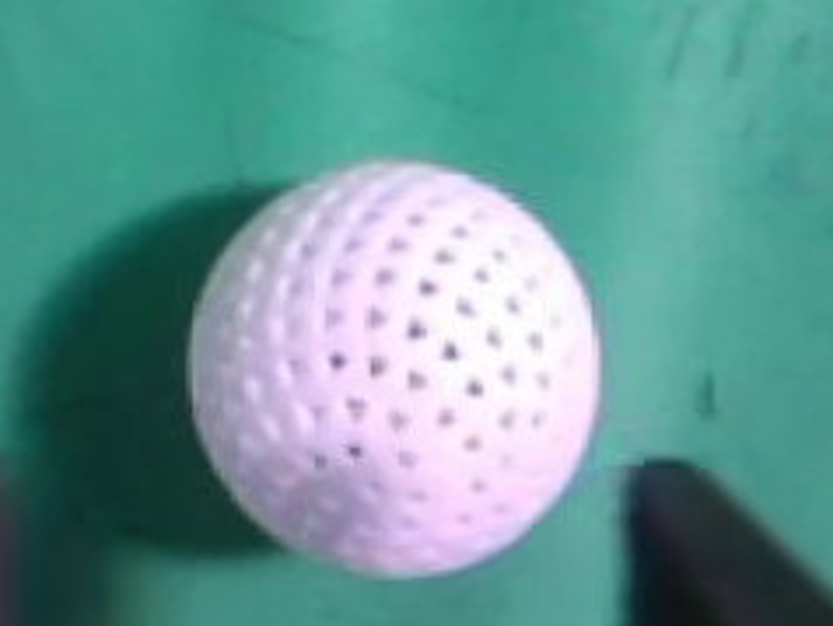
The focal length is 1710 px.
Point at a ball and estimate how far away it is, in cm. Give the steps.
Pixel: (397, 368)
Endpoints: (393, 162), (393, 578)
Span in the image = 578 - 162 = 416 px
True span ≈ 4.0 cm
Depth = focal length · true span / span in the image = 1710 · 4.0 / 416 = 16.4 cm
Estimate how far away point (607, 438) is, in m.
0.19
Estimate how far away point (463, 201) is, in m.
0.17
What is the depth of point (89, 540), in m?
0.20
